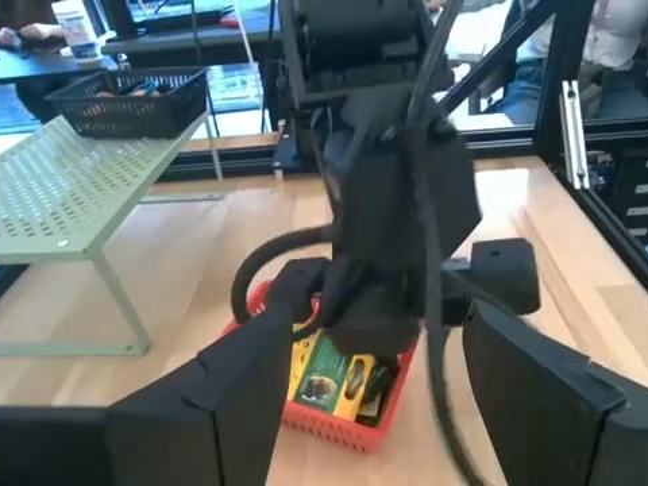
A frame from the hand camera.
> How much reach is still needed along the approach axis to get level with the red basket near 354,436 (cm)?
About 15.7 cm along the axis.
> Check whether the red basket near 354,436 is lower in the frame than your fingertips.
Yes.
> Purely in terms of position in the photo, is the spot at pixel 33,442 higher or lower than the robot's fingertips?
The spot at pixel 33,442 is lower in the photo.
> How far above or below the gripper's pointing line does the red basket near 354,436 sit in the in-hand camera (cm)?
Offset is 18.5 cm down.
